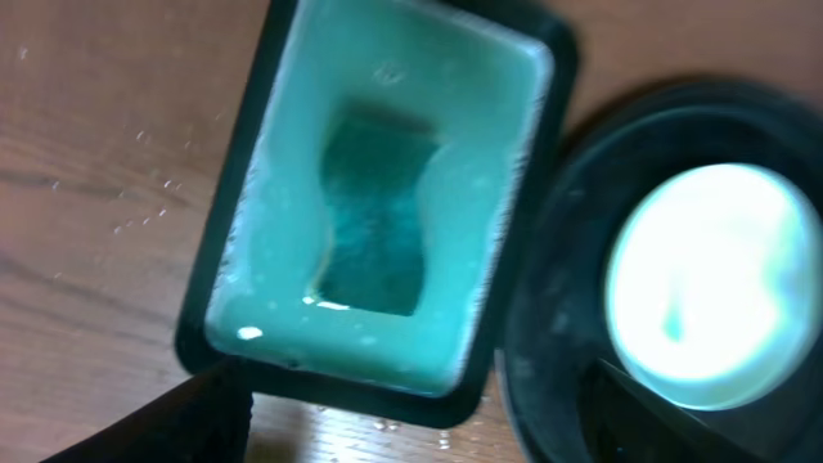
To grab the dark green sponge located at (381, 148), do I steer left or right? left
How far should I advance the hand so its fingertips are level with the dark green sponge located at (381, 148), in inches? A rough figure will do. 8
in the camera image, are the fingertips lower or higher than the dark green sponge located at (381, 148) lower
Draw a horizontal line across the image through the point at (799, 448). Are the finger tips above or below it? above
